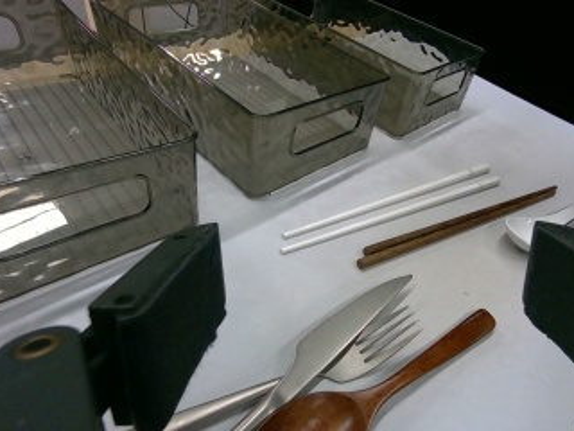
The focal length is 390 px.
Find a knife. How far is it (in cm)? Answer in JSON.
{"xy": [329, 338], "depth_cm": 23.1}
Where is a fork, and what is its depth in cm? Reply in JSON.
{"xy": [377, 345], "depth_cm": 24.2}
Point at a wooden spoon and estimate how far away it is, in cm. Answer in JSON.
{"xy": [323, 410], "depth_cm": 19.3}
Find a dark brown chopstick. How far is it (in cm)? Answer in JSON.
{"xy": [393, 246], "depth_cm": 30.3}
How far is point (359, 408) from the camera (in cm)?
19.9
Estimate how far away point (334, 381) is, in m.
0.220
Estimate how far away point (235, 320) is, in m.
0.235
